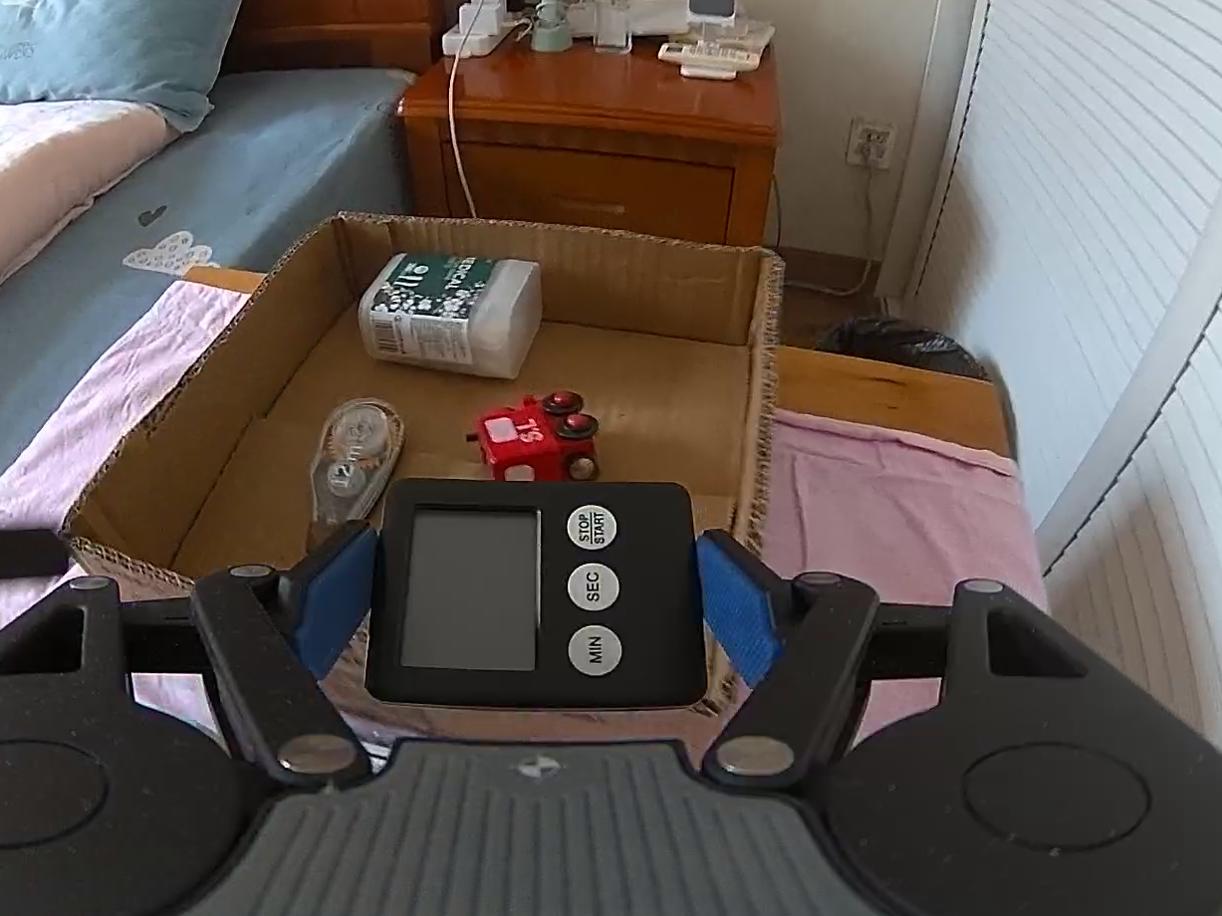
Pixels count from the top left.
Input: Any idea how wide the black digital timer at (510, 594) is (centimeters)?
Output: 5 cm
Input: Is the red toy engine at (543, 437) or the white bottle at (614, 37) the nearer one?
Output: the red toy engine
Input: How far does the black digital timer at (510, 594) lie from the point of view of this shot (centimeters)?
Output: 12 cm
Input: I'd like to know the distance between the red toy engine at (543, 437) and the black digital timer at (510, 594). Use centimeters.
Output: 19 cm
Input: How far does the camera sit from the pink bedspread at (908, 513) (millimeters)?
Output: 324 mm
